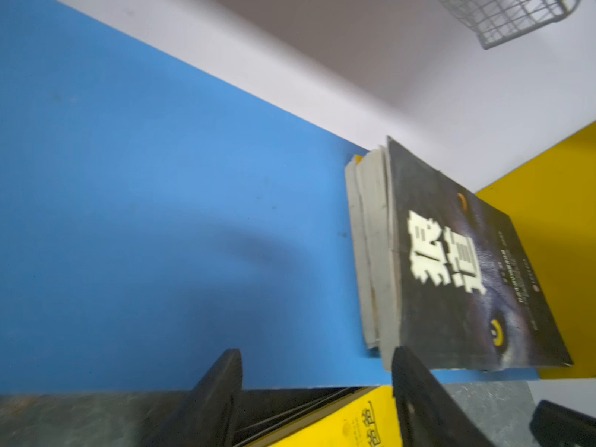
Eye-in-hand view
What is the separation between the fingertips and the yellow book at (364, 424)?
~19.4 cm.

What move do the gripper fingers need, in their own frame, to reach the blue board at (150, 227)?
Left: 8.3 cm; up: 2.5 cm; forward: 5.6 cm.

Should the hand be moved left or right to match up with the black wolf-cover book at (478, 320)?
Right.

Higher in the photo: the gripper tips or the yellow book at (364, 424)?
The gripper tips.

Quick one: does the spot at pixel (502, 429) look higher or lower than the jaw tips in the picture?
Lower.

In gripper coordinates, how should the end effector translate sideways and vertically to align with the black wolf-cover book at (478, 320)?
Right: 12.3 cm; down: 5.5 cm.

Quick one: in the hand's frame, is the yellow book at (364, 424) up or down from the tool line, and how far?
Down: 17.5 cm.

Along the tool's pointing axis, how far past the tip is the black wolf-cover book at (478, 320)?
~7.0 cm.

